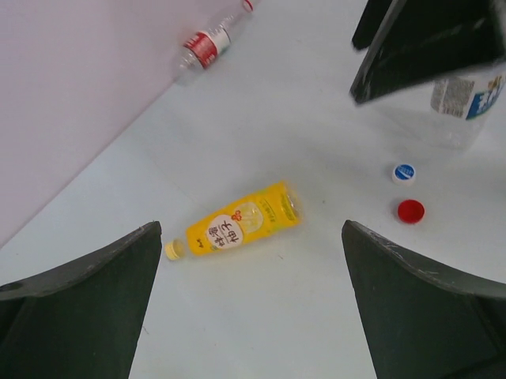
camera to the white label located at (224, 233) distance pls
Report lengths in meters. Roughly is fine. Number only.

0.44

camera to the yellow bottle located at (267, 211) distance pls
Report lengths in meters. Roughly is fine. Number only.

0.42

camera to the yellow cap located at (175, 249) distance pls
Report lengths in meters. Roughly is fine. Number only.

0.48

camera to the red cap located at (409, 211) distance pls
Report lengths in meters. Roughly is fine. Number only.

0.41

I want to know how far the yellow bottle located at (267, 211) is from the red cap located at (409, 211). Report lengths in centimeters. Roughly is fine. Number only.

19

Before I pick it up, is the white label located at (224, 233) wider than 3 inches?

No

